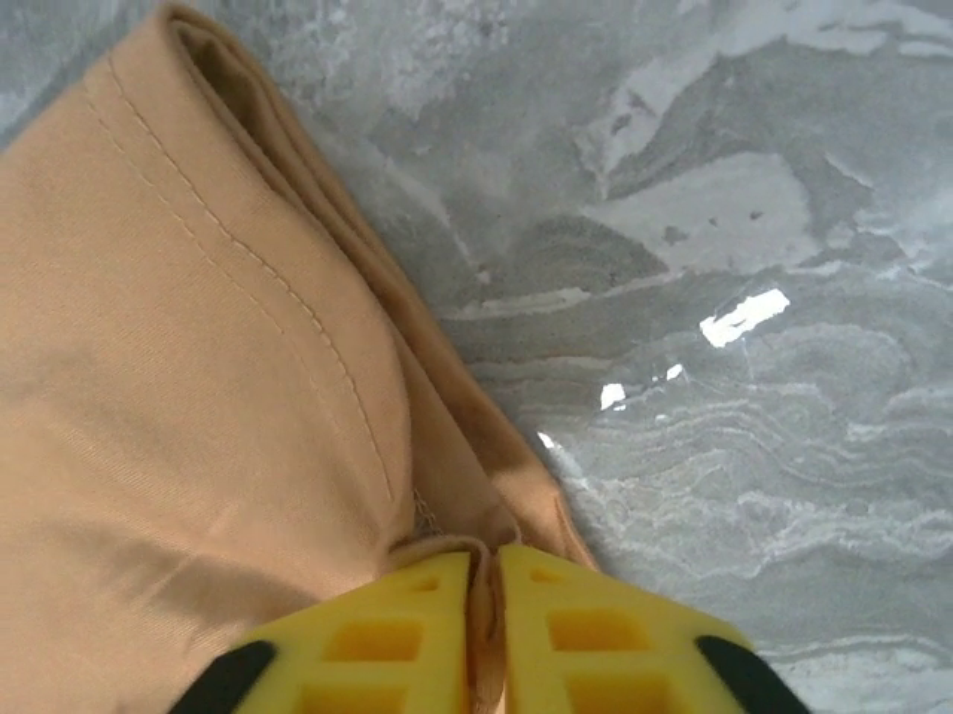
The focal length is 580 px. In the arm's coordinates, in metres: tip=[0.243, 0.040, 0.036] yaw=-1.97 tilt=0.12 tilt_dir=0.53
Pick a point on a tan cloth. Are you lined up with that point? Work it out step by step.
Tan cloth: at (236, 397)
Spot straight below the gripper: (491, 519)
Error right in the image ~ -0.047 m
Error up in the image ~ 0.022 m
Image right, in the arm's axes = (cos(yaw), sin(yaw)) = (cos(-1.97), sin(-1.97)) = (-0.389, -0.921)
Image up, in the arm's axes = (-sin(yaw), cos(yaw)) = (0.921, -0.389)
Move = error right * image right + error up * image up = -0.047 * (-0.389, -0.921) + 0.022 * (0.921, -0.389) = (0.039, 0.035) m
New position = tip + move = (0.243, 0.040) + (0.039, 0.035) = (0.282, 0.075) m
Distance to move = sqrt(0.039**2 + 0.035**2) = 0.052 m
Lined up (within 0.02 m)? 0.052 >= 0.02, so no
